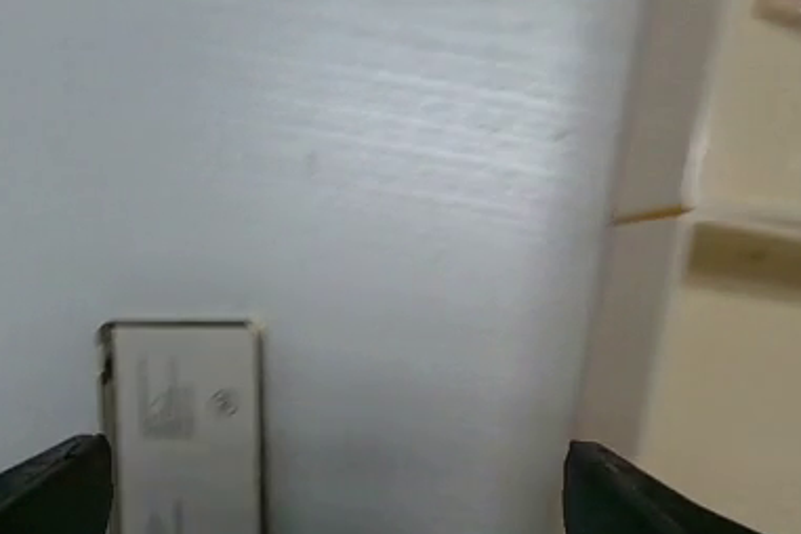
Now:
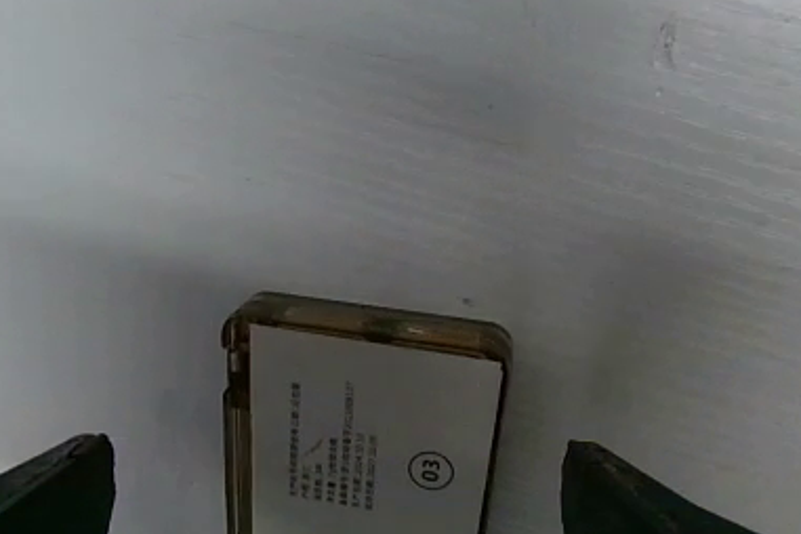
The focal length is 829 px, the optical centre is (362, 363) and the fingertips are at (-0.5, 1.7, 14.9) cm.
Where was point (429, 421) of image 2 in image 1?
[219, 369]
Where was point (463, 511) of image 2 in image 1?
[247, 428]
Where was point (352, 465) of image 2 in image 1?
[178, 408]
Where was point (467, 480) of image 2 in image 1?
[246, 406]
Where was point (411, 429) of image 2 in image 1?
[210, 377]
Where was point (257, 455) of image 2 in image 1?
[121, 413]
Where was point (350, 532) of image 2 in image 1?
[181, 458]
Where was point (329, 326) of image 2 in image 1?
[159, 321]
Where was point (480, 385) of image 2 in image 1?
[244, 343]
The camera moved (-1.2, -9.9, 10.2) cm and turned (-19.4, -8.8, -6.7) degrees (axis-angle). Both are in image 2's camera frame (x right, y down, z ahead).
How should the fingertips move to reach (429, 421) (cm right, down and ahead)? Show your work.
In image 1: (219, 369)
Lens distortion: small
With the camera's turn undone = (219, 369) rotated by (19.4, 8.8, 6.7) degrees = (361, 70)
Parallax in y = 70 - 421 = -351 px
Pixels from centre = 70 - 363 = -293 px
Depth = (focal length * move down - pixels from centre * move ahead) / parallax = (829 * (-9.9) - (-293) * 10.2) / (-351) = (-8207.1 - (-2988.6)) / (-351) = -5218.5 / (-351) = 14.9 cm
Right of the camera = (x - centre x) * depth / focal length = (429 - 362) * 14.9 / 829 = 1.2 cm
Down from the camera = (y - centre y) * depth / focal length = (421 - 363) * 14.9 / 829 = 1.0 cm
From the fingertips = (right, down, depth) - fingertips = (1.2, 1.0, 14.9) - (-0.5, 1.7, 14.9) = (1.7, -0.7, 0.0) cm
Would closing now pinch that exact spot? yes
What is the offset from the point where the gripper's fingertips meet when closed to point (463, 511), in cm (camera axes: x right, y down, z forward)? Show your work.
In image 1: (247, 428)
Lens distortion: small
With the camera's turn undone = (247, 428) rotated by (19.4, 8.8, 6.7) degrees = (384, 136)
Parallax in y = 136 - 511 = -375 px
Pixels from centre = 136 - 363 = -227 px
Depth = (focal length * move down - pixels from centre * move ahead) / parallax = (829 * (-9.9) - (-227) * 10.2) / (-375) = (-8207.1 - (-2315.4)) / (-375) = -5891.7 / (-375) = 15.7 cm
Right of the camera = (x - centre x) * depth / focal length = (463 - 362) * 15.7 / 829 = 1.9 cm
Down from the camera = (y - centre y) * depth / focal length = (511 - 363) * 15.7 / 829 = 2.8 cm
From the fingertips = (right, down, depth) - fingertips = (1.9, 2.8, 15.7) - (-0.5, 1.7, 14.9) = (2.4, 1.1, 0.8) cm
Would closing now pinch that exact spot? maybe
